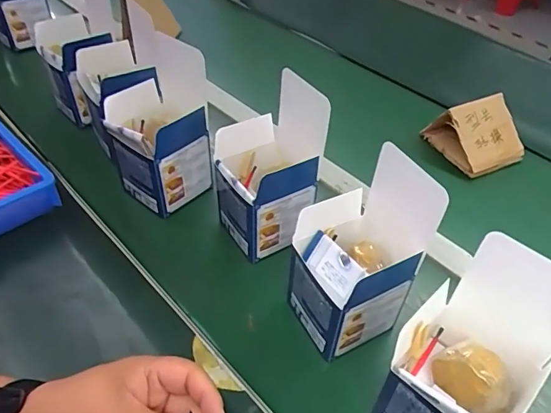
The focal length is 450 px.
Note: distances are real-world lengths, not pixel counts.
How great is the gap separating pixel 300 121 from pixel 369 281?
0.625 ft

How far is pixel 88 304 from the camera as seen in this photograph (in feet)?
1.55

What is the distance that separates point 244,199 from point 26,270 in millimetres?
243

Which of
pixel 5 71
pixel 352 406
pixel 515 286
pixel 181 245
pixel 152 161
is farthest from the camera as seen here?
pixel 5 71

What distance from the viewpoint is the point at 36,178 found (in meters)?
0.52

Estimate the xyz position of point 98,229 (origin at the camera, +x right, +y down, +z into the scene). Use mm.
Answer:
(-195, 25, 508)

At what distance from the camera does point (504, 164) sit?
0.63 meters

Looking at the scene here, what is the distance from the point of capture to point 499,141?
2.059 feet

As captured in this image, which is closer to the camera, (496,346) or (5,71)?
(496,346)

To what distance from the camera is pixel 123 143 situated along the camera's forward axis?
0.50 metres

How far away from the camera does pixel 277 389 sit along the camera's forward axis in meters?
0.41

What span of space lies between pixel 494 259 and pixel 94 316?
0.38 metres

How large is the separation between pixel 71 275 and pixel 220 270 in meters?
0.15

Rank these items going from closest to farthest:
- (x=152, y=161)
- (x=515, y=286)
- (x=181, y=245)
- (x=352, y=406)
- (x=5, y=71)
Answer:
(x=515, y=286) < (x=352, y=406) < (x=152, y=161) < (x=181, y=245) < (x=5, y=71)

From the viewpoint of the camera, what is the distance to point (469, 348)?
0.34m

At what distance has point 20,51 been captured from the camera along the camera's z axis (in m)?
0.77

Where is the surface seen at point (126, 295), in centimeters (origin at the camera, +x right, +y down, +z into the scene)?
(-15.4, 9.2, 47.4)

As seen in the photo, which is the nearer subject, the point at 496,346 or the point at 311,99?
the point at 496,346

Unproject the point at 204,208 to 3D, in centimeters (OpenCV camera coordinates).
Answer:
(-8.5, 0.3, 54.9)

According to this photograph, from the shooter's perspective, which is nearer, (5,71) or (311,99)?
(311,99)

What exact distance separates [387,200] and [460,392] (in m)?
0.17

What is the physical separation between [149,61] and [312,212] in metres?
0.35

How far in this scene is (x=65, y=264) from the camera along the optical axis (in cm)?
48.7
